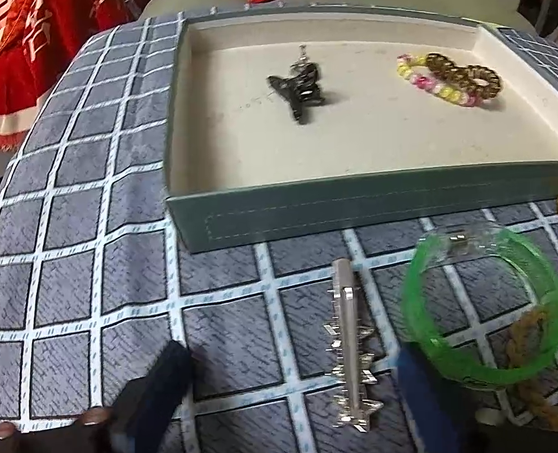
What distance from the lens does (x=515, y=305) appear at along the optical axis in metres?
0.127

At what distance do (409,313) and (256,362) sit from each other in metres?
0.059

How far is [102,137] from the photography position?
20.3 cm

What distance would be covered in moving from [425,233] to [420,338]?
0.188 ft

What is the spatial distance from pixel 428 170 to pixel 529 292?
0.078 meters

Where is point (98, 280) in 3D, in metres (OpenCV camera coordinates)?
(-0.082, 0.023, 0.141)

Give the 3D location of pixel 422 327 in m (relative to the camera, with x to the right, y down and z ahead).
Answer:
(0.051, 0.035, 0.112)

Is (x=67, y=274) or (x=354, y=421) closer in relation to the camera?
(x=354, y=421)

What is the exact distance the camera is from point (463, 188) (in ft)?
0.461

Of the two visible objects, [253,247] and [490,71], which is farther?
[490,71]

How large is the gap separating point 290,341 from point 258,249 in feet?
0.141

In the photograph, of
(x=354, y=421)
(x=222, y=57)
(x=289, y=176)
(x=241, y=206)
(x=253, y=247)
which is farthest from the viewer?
(x=222, y=57)

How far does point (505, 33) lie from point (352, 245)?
0.473 metres

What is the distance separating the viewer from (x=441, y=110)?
0.208 m

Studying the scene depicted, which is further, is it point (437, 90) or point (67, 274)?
point (437, 90)

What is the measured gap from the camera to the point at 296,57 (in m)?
0.253

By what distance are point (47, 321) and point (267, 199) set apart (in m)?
0.115

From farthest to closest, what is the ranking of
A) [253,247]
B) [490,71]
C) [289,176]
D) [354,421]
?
1. [490,71]
2. [289,176]
3. [253,247]
4. [354,421]

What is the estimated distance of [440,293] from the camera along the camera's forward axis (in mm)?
132

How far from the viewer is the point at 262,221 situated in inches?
5.39

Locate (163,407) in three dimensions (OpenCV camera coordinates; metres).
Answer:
(-0.033, 0.049, 0.083)

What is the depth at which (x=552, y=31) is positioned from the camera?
1.346 metres

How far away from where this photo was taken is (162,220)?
0.522 ft
